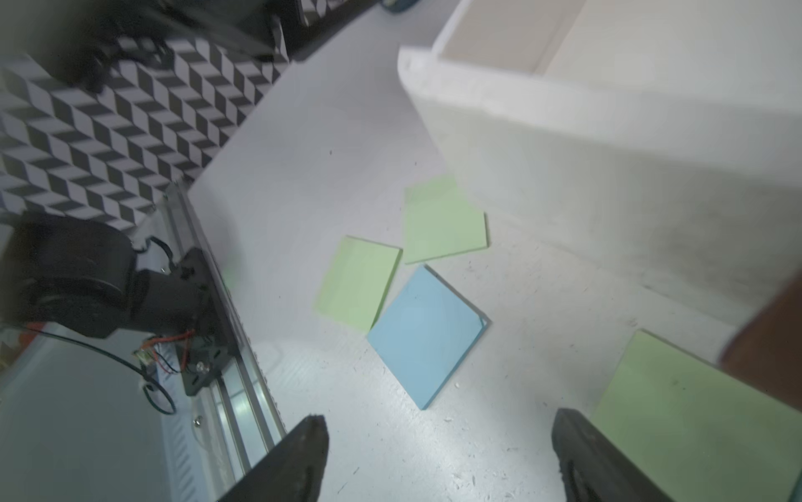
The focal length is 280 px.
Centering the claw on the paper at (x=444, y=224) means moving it 0.021 metres to the right and 0.002 metres up.
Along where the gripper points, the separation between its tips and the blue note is 0.115 metres.
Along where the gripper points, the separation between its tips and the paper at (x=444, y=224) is 0.176 metres.
